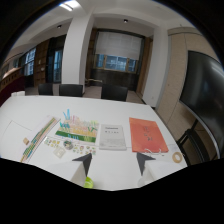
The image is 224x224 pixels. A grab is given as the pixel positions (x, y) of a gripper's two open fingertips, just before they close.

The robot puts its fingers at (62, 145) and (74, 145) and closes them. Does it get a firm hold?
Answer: Yes

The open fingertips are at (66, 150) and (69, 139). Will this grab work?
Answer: Yes

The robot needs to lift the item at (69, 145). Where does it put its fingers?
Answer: [[62, 144], [74, 144]]

